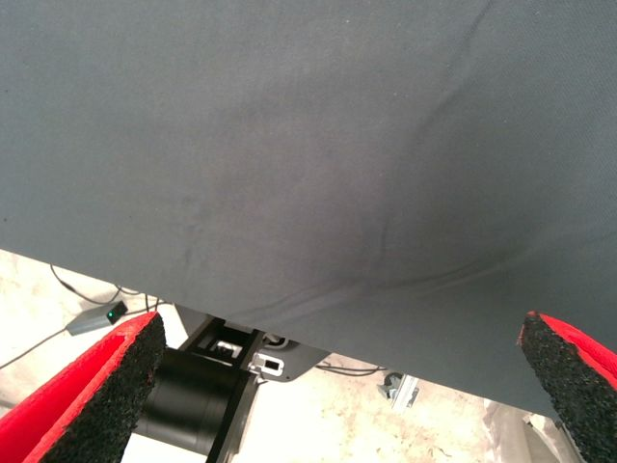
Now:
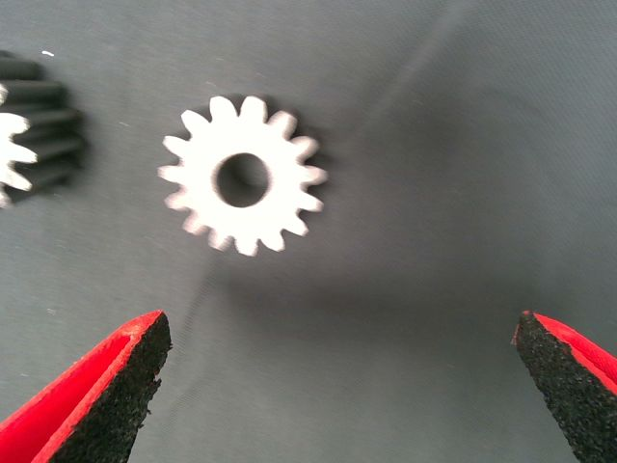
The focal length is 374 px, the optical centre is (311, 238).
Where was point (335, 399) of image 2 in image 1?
[569, 125]
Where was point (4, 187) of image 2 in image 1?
out of view
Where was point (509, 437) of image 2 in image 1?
out of view
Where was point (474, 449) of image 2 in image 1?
out of view
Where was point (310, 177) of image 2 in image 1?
out of view
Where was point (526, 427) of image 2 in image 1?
out of view
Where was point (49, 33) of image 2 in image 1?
out of view
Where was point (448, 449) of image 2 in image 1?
out of view
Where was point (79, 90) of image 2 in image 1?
out of view
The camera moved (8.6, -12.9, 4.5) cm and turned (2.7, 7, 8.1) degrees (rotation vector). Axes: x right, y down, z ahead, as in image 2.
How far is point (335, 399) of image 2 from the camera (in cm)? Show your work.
Match in image 1: (569, 125)
Lens distortion: small
Without the rotation = (569, 125) rotated by (-2.7, -7, -8.1) degrees = (488, 122)
Disparity in y = 122 - 399 = -277 px
Pixels from centre = 122 - 238 = -116 px
Depth = (focal length · move down - pixels from centre · move ahead) / disparity = (374 · (-12.9) - (-116) · 4.5) / (-277) = (-4824.6 - (-522)) / (-277) = -4302.6 / (-277) = 15.5 cm
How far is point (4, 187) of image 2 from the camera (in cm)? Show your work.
Match in image 1: out of view, so can't triangulate
Depth ≈ 9.6 cm
